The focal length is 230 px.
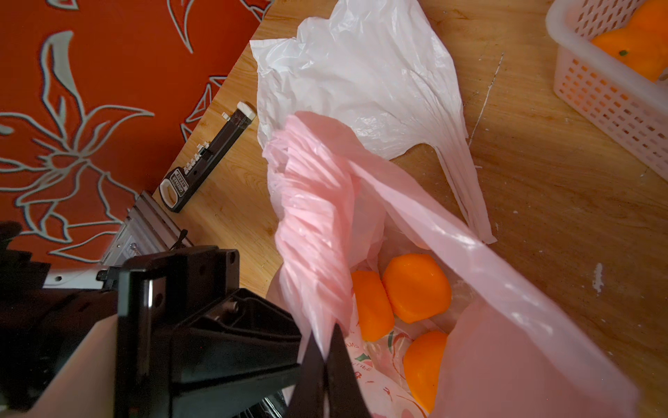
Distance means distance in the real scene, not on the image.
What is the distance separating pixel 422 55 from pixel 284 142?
31.4cm

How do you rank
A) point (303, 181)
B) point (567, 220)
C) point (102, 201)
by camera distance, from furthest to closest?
point (102, 201), point (567, 220), point (303, 181)

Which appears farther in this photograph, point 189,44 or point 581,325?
point 189,44

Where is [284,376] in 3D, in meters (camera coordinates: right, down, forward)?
(-0.020, 0.076, 0.111)

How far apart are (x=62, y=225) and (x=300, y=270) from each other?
686mm

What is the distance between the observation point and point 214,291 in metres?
0.142

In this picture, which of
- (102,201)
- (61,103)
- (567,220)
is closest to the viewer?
(567,220)

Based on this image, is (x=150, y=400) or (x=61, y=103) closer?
(x=150, y=400)

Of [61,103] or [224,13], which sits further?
[224,13]

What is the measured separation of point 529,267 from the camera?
0.877 feet

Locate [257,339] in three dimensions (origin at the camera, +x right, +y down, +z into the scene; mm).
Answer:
(-34, 62, 114)

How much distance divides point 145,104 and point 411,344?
0.668 meters

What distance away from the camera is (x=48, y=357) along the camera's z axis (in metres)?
0.109

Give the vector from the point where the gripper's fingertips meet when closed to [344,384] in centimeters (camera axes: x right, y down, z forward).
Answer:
(0.4, -0.4, -3.0)

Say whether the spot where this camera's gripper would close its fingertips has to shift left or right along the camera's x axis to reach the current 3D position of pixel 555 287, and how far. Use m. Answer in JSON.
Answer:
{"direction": "right", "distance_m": 0.249}

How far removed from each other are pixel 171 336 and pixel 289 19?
2.113ft

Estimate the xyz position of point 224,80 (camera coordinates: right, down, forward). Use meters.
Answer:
(-0.255, -0.287, 0.584)

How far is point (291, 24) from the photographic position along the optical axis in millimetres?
546

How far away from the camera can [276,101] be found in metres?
0.469

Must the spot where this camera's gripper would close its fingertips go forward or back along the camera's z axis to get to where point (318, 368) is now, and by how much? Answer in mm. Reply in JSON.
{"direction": "back", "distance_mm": 24}

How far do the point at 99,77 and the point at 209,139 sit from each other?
20.9 cm

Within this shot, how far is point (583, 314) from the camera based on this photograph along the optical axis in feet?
0.791

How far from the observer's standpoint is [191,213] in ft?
1.648

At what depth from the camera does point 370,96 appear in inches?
15.49

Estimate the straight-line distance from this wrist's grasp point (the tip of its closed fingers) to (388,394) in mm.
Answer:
261

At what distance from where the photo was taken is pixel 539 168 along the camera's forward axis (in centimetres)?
28.9

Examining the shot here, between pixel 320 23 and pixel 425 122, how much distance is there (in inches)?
10.35
